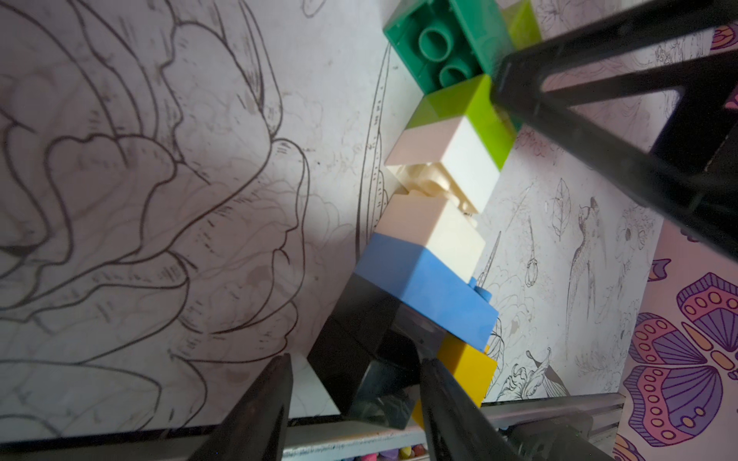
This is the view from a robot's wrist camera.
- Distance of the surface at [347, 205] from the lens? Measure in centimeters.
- 10.8 centimeters
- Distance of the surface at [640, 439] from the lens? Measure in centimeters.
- 42.4 centimeters
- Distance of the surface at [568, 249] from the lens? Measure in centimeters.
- 23.6 centimeters
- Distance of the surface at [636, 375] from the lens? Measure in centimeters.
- 44.1 centimeters
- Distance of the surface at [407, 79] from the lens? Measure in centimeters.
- 11.5 centimeters
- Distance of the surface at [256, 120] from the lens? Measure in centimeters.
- 8.5 centimeters
